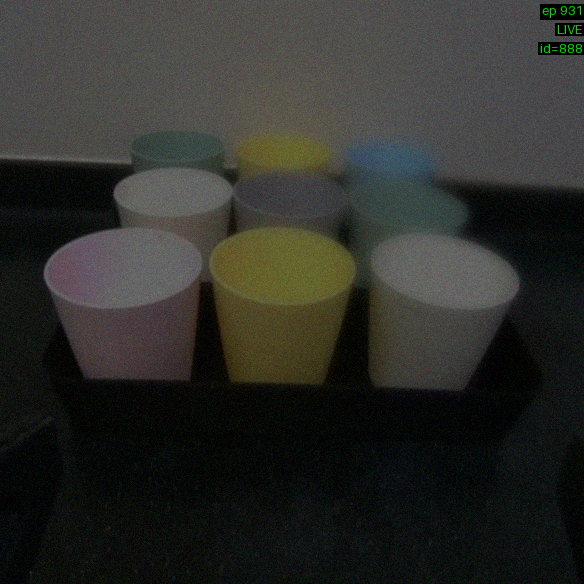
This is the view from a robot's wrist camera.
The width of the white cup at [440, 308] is 71 millimetres.
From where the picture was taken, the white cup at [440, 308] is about 259 millimetres away.
